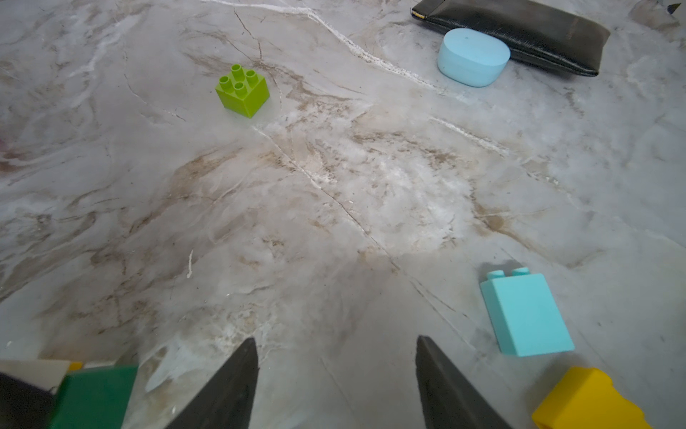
1. Is it a move to the right to line the TCP up with the light blue brick?
(A) No
(B) Yes
(B)
2. Is the fingertip distance to the lone lime cube shorter than 30 cm?
(A) No
(B) Yes
(B)
3. How far must the end effector travel sideways and vertically to aim directly at the black pouch?
(A) left: 16.5 cm, then up: 12.7 cm
(B) right: 16.5 cm, then down: 12.7 cm
(C) right: 16.5 cm, then up: 12.7 cm
(D) left: 16.5 cm, then down: 12.7 cm
(C)
4. Along the approach direction, how far must the gripper still advance to reach the light blue brick?
(A) 8.4 cm
(B) 3.5 cm
(C) 2.3 cm
(D) 5.4 cm
(B)
5. How much reach is still needed along the approach axis to get level with the black pouch?
(A) 43.1 cm
(B) 9.8 cm
(C) 20.6 cm
(D) 4.7 cm
(C)
